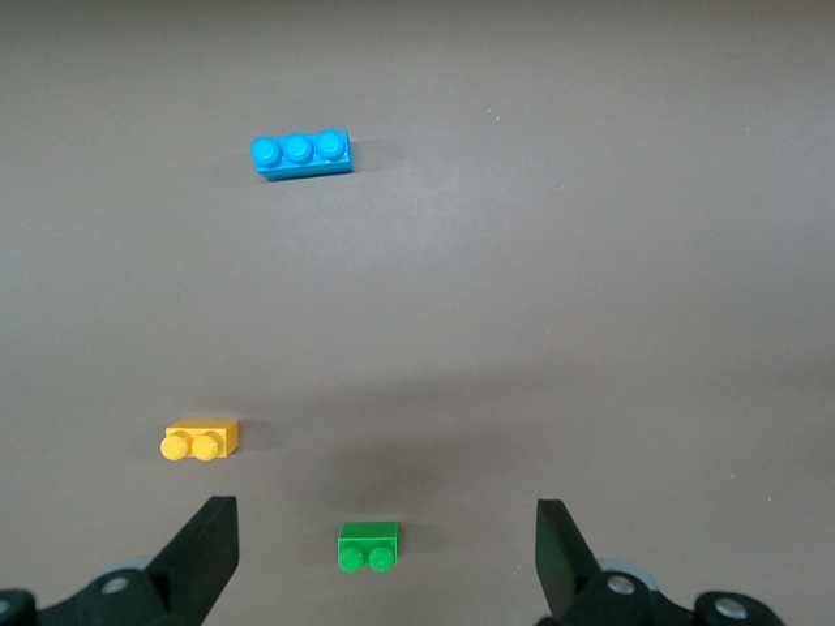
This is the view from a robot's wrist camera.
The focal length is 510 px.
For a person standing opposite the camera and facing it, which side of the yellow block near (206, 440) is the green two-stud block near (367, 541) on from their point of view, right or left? left
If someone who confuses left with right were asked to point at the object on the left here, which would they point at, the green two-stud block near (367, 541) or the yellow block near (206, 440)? the green two-stud block
